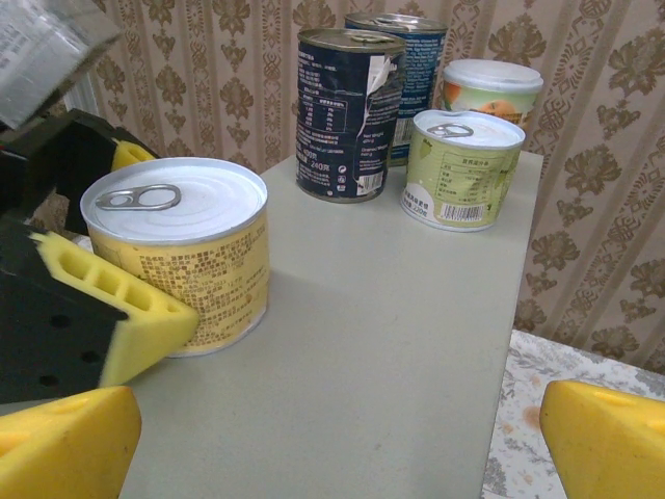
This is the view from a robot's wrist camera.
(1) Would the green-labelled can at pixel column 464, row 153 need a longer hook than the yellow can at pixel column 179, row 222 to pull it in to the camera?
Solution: Yes
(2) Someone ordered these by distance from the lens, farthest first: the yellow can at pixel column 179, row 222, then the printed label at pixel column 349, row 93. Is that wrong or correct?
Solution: Wrong
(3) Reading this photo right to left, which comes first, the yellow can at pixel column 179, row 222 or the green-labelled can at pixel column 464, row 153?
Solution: The green-labelled can
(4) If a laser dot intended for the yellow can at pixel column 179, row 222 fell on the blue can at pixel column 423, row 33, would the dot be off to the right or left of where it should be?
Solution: Right
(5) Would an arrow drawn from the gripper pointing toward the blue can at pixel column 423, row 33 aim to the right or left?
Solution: Right
